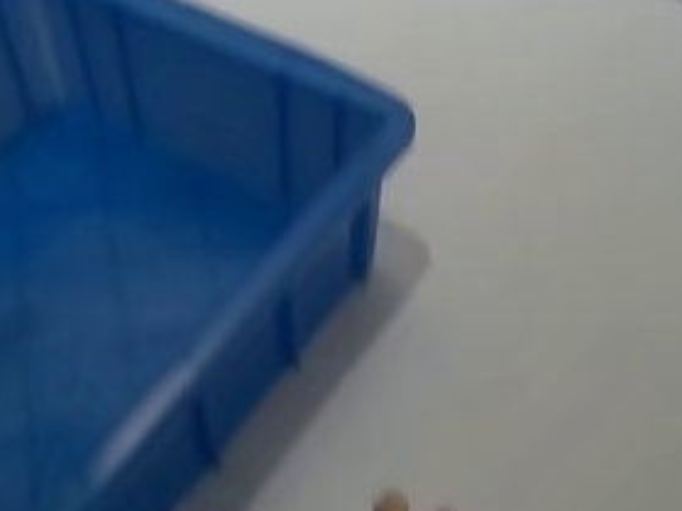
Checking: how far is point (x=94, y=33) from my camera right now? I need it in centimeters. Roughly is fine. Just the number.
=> 38
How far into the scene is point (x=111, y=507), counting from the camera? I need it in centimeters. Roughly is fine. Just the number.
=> 26
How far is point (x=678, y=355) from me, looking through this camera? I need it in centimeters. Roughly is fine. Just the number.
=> 35
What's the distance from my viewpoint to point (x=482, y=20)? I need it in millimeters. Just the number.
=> 471
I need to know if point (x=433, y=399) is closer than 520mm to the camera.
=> yes
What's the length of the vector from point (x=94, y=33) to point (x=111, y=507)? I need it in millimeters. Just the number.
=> 199
